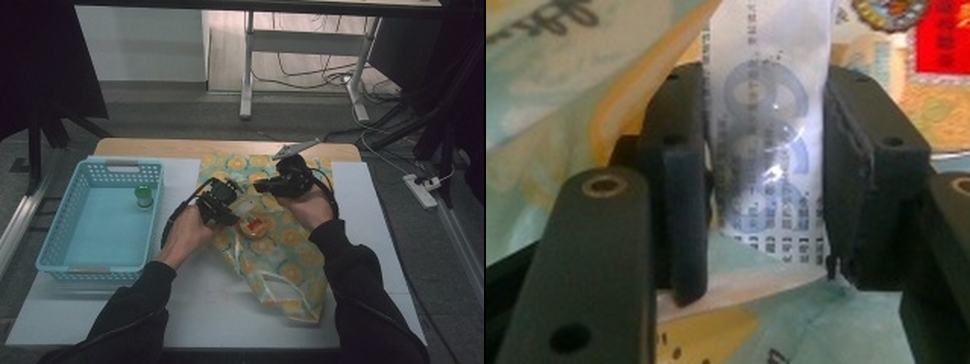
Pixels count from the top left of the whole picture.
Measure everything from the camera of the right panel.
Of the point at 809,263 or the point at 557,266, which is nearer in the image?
the point at 557,266

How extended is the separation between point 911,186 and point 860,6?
5.9cm

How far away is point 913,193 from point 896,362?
4.8 centimetres

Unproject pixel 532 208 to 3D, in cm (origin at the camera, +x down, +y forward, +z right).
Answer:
(0.5, 9.6, -3.6)

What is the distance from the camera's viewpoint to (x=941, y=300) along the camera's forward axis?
0.227ft

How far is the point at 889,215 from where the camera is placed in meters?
0.076

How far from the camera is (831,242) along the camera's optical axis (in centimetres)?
8.8

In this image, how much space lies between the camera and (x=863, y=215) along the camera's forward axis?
7.6 centimetres

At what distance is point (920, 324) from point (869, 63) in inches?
2.44

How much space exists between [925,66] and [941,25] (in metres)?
0.011

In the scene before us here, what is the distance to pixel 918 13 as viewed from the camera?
0.384ft

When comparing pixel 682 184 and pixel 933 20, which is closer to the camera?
pixel 682 184

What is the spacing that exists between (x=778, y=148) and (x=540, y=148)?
0.136 feet

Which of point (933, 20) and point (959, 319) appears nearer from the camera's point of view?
point (959, 319)

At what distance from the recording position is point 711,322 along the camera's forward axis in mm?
94

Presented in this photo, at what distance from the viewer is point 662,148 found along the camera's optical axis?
2.94 inches

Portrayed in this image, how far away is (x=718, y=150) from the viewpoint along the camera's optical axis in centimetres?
9.2

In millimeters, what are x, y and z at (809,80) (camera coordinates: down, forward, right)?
(-17, 87, 14)

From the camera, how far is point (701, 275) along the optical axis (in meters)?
0.085

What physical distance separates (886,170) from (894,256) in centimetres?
1.5

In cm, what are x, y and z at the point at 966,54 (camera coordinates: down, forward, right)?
(-2.9, 11.7, 5.4)

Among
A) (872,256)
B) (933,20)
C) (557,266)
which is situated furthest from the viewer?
(933,20)

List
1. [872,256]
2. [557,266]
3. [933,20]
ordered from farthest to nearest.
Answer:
[933,20] > [872,256] > [557,266]
